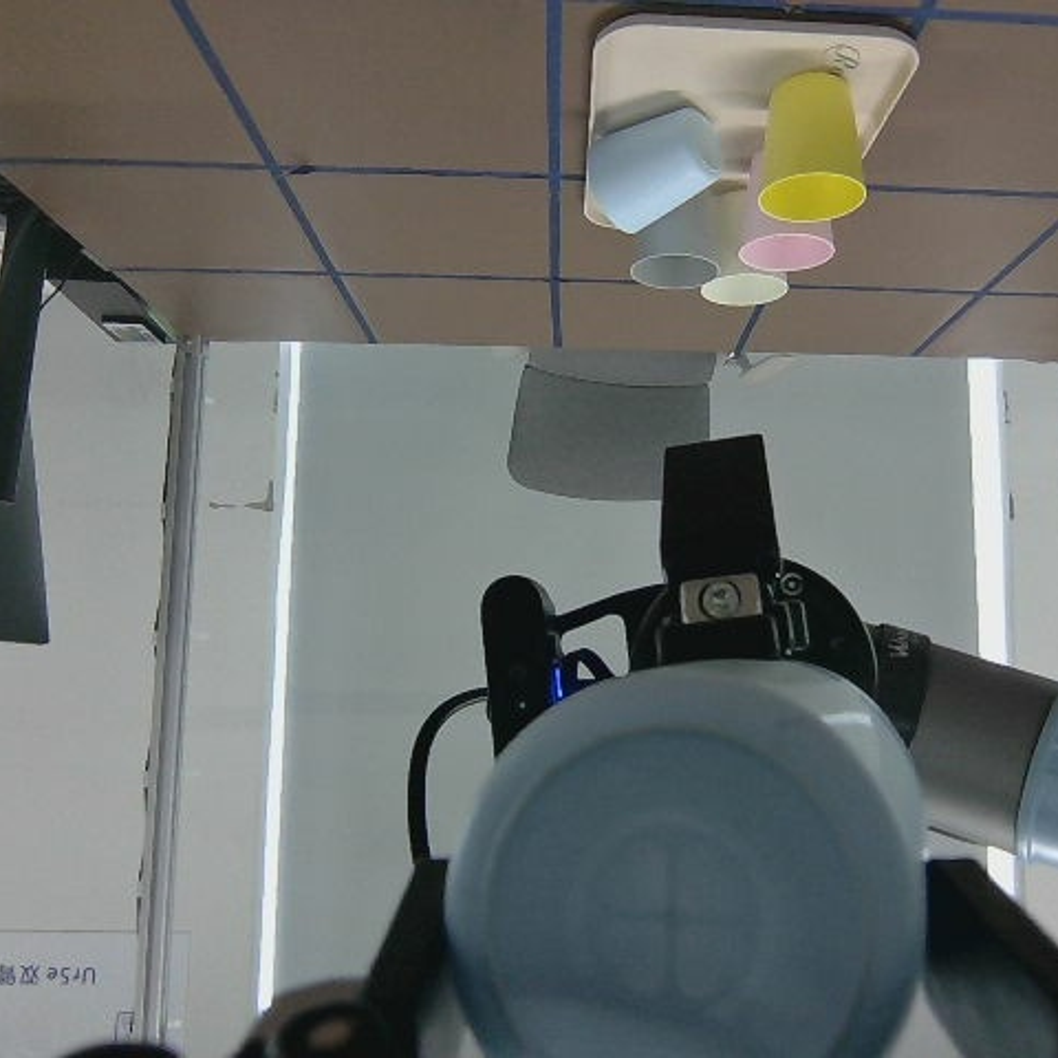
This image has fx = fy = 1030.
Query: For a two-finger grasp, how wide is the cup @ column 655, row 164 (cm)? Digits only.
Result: 6.7
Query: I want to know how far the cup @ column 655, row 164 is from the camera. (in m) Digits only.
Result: 0.767
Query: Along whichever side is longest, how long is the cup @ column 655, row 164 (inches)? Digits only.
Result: 4.0
